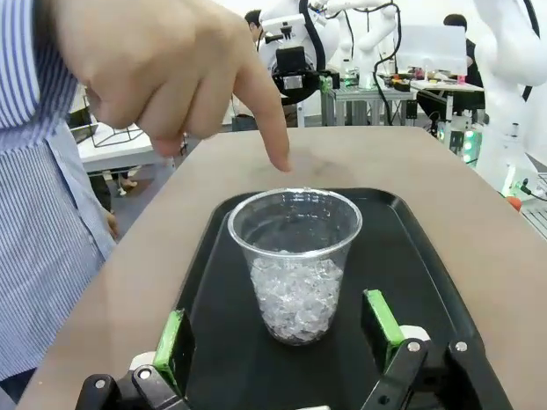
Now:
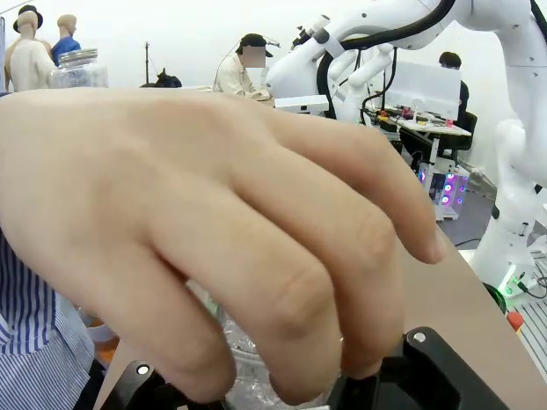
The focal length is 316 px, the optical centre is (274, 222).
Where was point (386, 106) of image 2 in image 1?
[400, 71]
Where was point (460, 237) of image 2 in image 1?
hidden
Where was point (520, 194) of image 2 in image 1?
[507, 98]
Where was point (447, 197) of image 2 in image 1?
[468, 155]
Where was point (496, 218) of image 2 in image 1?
[488, 124]
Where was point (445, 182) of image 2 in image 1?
[464, 139]
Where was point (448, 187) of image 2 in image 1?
[467, 145]
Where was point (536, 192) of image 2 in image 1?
[524, 99]
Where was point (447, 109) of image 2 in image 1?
[455, 65]
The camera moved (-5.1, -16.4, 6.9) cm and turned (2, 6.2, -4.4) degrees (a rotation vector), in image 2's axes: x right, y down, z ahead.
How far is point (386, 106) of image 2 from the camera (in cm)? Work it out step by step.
Same point in image 1: (400, 71)
Lens distortion: too large to triangulate
Depth ≈ 237.2 cm
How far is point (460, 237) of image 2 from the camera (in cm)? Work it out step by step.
Same point in image 1: hidden, so can't triangulate
Depth ≈ 241.4 cm
